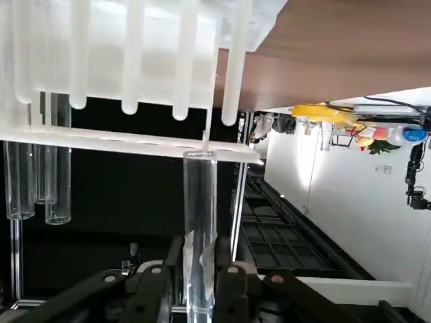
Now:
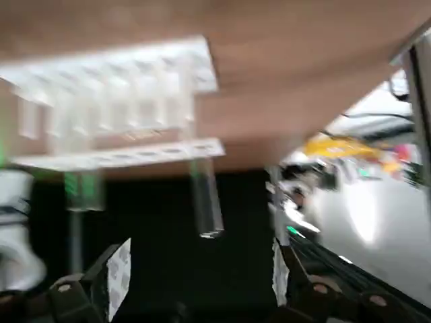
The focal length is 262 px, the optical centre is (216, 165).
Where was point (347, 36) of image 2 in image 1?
out of view
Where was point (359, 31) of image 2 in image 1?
out of view
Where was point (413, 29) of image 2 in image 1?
out of view
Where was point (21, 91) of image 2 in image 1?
out of view
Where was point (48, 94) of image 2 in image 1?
out of view
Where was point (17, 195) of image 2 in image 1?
out of view
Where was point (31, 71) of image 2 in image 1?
out of view
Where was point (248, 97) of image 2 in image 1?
[279, 61]
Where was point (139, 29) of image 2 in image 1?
out of view
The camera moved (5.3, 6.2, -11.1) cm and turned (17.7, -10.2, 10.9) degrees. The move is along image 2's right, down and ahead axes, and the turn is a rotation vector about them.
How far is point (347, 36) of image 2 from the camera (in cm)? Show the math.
Match in image 1: out of view, so can't triangulate
Depth ≈ 26.1 cm
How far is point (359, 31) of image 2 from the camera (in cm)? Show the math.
Match in image 1: out of view, so can't triangulate
Depth ≈ 25.4 cm
